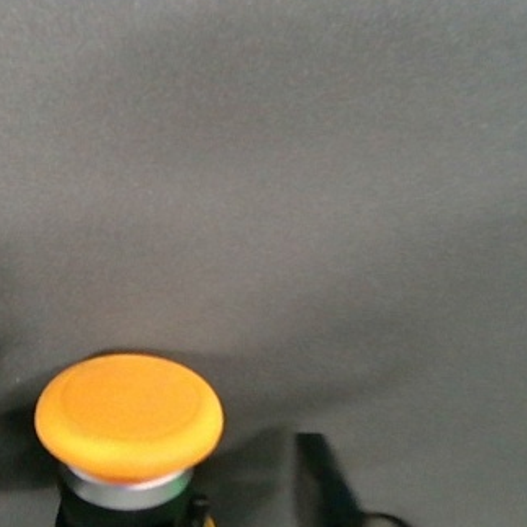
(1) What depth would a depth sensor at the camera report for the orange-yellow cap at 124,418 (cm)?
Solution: approx. 12.6 cm
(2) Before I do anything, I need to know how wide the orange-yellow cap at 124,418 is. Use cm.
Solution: approx. 3.8 cm
